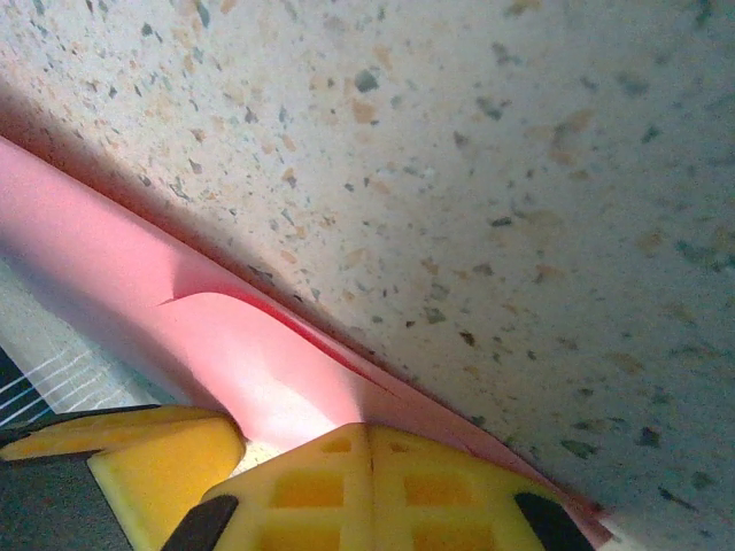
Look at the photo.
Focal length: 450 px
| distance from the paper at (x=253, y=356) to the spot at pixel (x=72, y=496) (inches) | 2.4 |
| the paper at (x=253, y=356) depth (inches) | 4.0 |
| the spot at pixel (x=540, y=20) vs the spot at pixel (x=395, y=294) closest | spot at pixel (x=540, y=20) |
